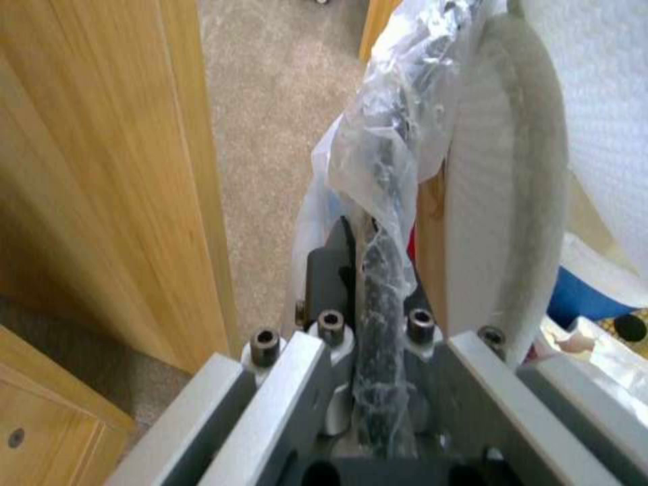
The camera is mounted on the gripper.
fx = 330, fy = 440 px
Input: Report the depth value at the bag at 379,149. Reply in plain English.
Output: It's 114 mm away.
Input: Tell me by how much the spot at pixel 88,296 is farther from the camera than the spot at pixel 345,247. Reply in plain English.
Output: The gap is 243 mm.
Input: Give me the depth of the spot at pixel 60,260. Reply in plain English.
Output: Roughly 318 mm.
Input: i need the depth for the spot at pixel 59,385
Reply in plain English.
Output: Around 290 mm.
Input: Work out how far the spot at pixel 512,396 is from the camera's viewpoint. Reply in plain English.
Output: Around 71 mm.
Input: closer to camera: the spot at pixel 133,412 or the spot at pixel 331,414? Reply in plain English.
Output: I'd say the spot at pixel 331,414.
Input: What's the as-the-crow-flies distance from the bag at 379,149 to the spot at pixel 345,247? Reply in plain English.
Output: About 30 mm.
